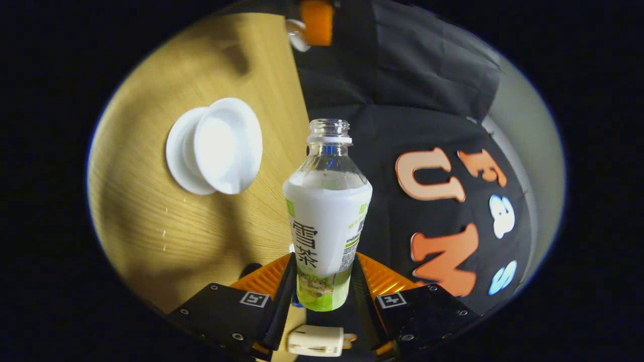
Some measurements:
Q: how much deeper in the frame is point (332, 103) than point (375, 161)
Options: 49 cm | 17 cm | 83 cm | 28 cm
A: 17 cm
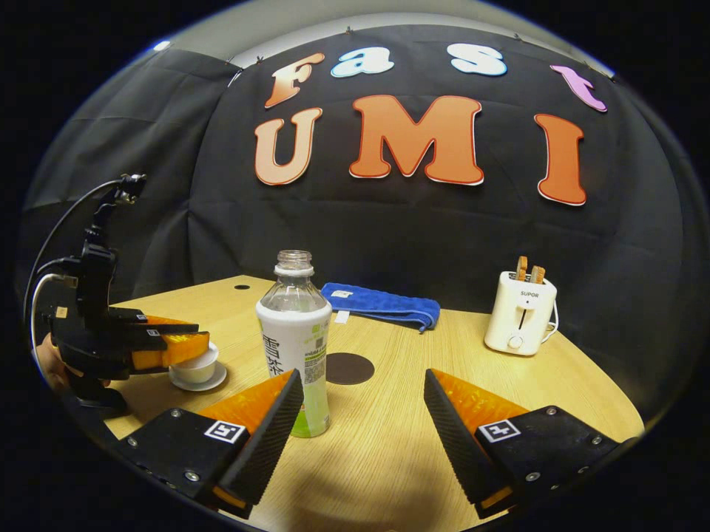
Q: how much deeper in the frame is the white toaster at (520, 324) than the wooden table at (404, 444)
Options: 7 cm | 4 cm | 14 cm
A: 14 cm
